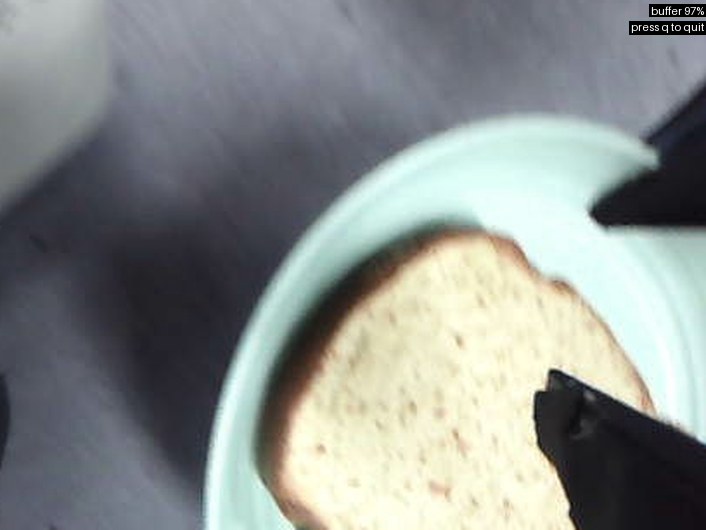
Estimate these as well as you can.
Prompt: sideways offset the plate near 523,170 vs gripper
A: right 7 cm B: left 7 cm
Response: A

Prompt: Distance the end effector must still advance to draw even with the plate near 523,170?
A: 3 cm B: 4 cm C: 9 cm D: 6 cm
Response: C

